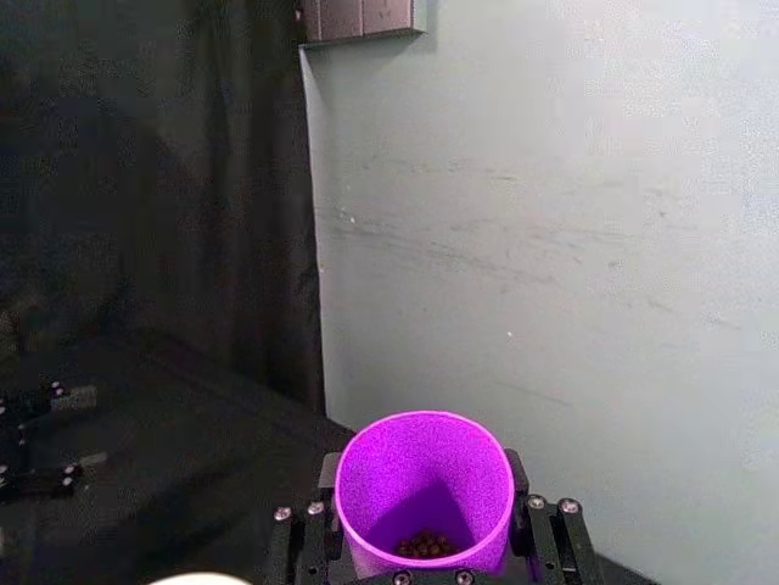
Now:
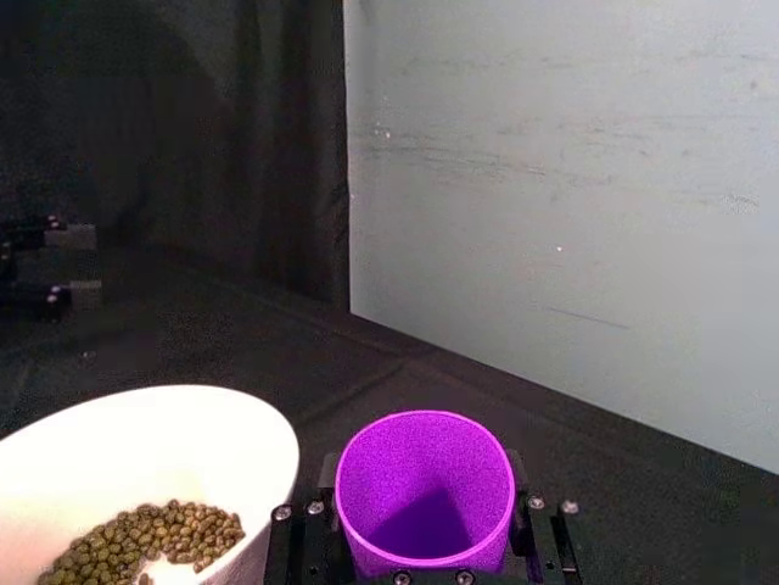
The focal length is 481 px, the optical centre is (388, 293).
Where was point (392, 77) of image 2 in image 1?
[354, 169]
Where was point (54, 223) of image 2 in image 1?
[58, 390]
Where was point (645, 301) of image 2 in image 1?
[584, 384]
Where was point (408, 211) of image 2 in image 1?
[374, 288]
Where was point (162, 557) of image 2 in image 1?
out of view
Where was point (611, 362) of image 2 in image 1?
[558, 433]
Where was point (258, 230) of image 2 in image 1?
[233, 308]
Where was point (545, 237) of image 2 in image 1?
[497, 322]
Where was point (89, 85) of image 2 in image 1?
[67, 191]
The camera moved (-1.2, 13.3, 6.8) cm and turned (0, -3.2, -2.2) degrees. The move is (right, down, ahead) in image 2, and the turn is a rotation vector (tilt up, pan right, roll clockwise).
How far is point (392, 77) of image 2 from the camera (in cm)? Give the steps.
In image 1: (354, 169)
Lens distortion: small
Without the rotation = (354, 169) rotated by (0, 3.2, 2.2) degrees = (386, 169)
Shift in y = 169 - 77 = 92 px
Pixels from centre = 169 - 293 = -124 px
Depth = (focal length × move down - pixels from centre × move ahead) / shift = (481 × 13.3 - (-124) × 6.8) / 92 = (6397.3 - (-843.2)) / 92 = 7240.5 / 92 = 78.7 cm
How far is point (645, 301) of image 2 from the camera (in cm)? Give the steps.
In image 1: (584, 384)
Lens distortion: small
Without the rotation = (584, 384) rotated by (0, 3.2, 2.2) degrees = (612, 394)
Shift in y = 394 - 301 = 93 px
Pixels from centre = 394 - 293 = 101 px
Depth = (focal length × move down - pixels from centre × move ahead) / shift = (481 × 13.3 - 101 × 6.8) / 93 = (6397.3 - 686.8) / 93 = 5710.5 / 93 = 61.4 cm
